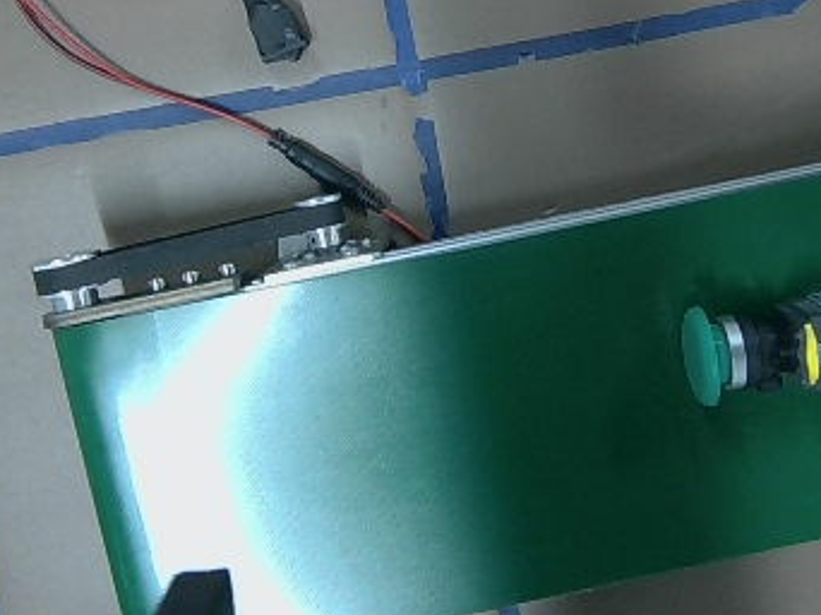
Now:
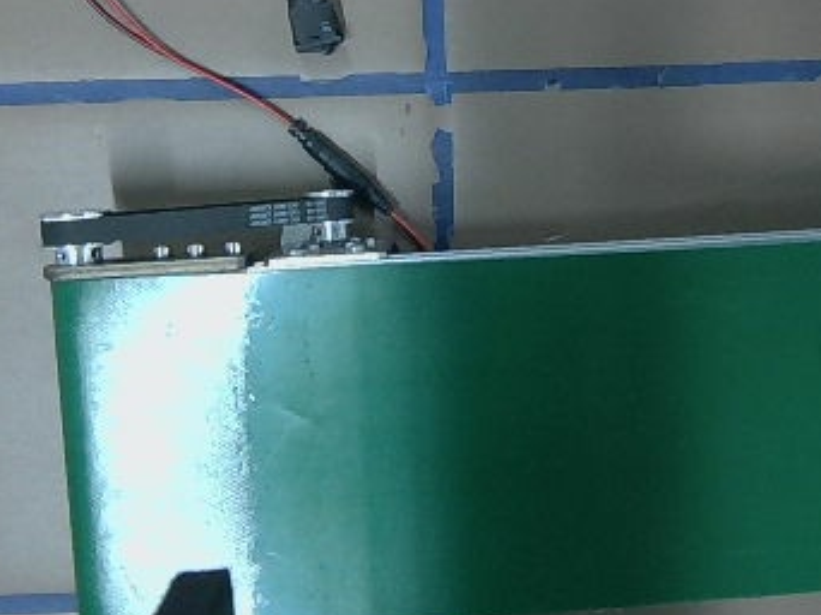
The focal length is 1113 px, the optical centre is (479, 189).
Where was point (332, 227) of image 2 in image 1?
[325, 233]
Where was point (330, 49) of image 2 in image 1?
[297, 54]
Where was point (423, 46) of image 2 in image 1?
[391, 38]
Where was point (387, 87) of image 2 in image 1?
[361, 84]
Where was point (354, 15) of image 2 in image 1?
[315, 17]
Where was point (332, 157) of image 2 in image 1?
[316, 163]
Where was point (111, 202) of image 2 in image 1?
[103, 241]
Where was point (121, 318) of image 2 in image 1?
[125, 356]
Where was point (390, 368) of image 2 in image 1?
[401, 367]
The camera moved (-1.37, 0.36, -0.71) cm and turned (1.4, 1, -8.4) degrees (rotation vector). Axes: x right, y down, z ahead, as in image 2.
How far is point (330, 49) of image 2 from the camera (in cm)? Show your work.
In image 1: (297, 54)
Lens distortion: small
Corrected for the turn = (297, 54) rotated by (-1.4, -1, 8.4) degrees = (297, 55)
Parallax in x = 297 - 330 = -33 px
Pixels from centre = 297 - 479 = -182 px
Depth = (focal length × move right - pixels from centre × move ahead) / parallax = (1113 × (-1.37) - (-182) × (-0.71)) / (-33) = (-1524.81 - 129.22) / (-33) = -1654.03 / (-33) = 50.1 cm
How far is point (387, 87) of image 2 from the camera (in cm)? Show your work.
In image 1: (361, 84)
Lens distortion: small
Corrected for the turn = (361, 84) rotated by (-1.4, -1, 8.4) degrees = (356, 94)
Parallax in x = 356 - 387 = -31 px
Pixels from centre = 356 - 479 = -123 px
Depth = (focal length × move right - pixels from centre × move ahead) / parallax = (1113 × (-1.37) - (-123) × (-0.71)) / (-31) = (-1524.81 - 87.33) / (-31) = -1612.14 / (-31) = 52.0 cm
